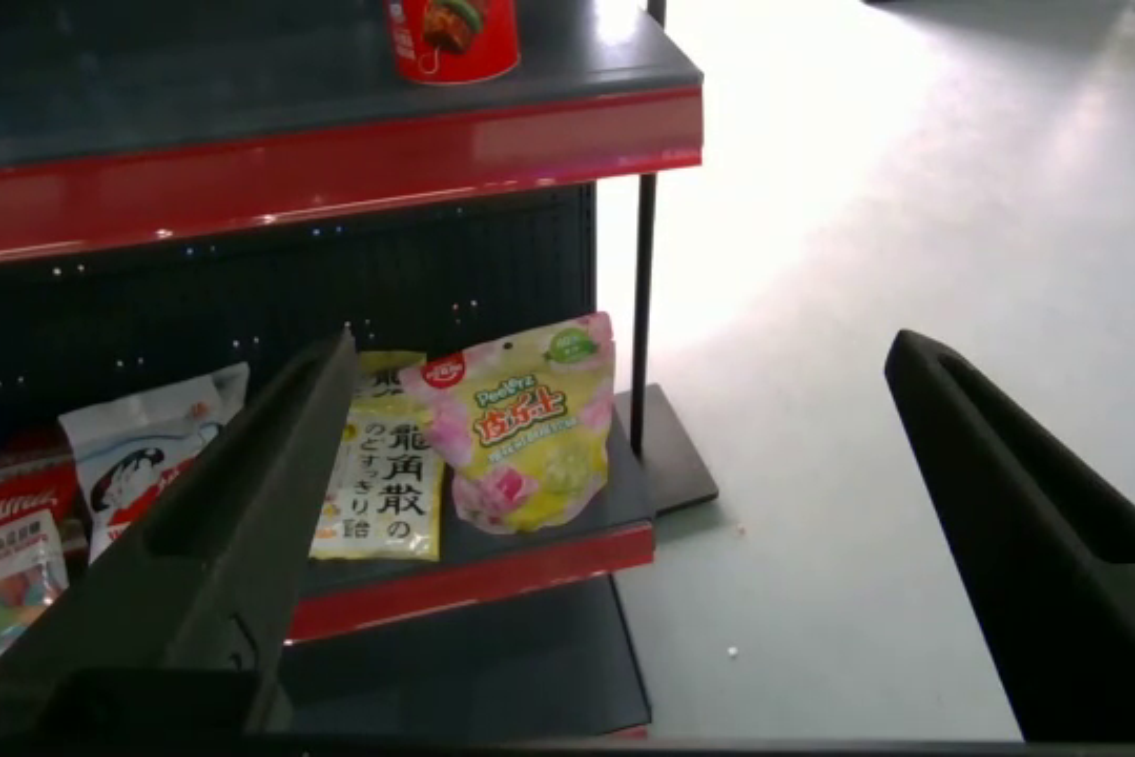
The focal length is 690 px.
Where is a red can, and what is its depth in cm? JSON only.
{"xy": [452, 34], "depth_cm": 33.1}
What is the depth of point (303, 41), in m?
0.409
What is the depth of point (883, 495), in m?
1.389
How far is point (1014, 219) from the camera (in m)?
2.041
